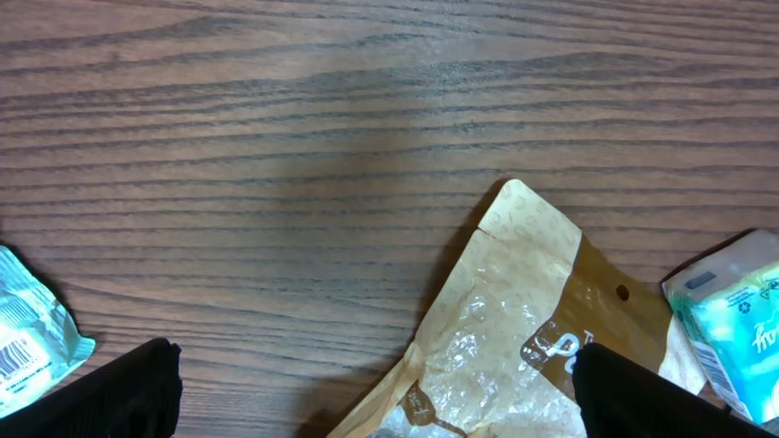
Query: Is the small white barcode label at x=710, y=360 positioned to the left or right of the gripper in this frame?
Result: Right.
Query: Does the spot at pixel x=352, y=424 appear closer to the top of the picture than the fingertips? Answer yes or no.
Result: No.
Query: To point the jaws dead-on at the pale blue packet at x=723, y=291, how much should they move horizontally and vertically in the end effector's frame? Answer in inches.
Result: 5.6in to the right / 1.0in down.
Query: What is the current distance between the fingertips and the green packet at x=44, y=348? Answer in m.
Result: About 0.177m.
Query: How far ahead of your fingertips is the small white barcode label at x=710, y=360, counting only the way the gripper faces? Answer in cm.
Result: About 6.7cm.
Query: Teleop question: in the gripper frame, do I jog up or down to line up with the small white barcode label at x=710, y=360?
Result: Down.
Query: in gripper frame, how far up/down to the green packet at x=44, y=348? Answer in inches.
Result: 2.2in down.
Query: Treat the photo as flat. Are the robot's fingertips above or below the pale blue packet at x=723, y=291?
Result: Below.
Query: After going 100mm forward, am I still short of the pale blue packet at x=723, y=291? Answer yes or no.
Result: No.
